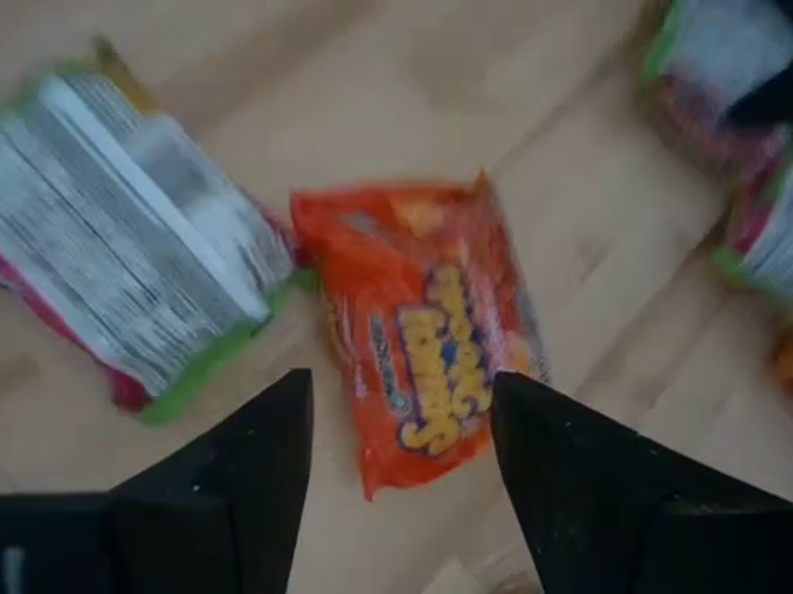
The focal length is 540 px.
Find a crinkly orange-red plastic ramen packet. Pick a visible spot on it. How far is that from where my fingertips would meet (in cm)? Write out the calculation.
Where the fingertips would meet: at (408, 395), depth ≈ 11.0 cm
Crinkly orange-red plastic ramen packet: at (405, 241), depth ≈ 25.3 cm
Ahead = object depth - fingertip depth = 25.3 - 11.0 = 14.3 cm
Right of the fingertips ≈ 1.2 cm
Down from the fingertips ≈ -4.8 cm
Total distance = √(ahead² + right² + down²) = √(14.3² + 1.2² + (-4.8)²) = 15.1 cm
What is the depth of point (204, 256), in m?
0.226
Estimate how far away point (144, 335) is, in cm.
21.7
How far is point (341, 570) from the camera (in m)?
0.270
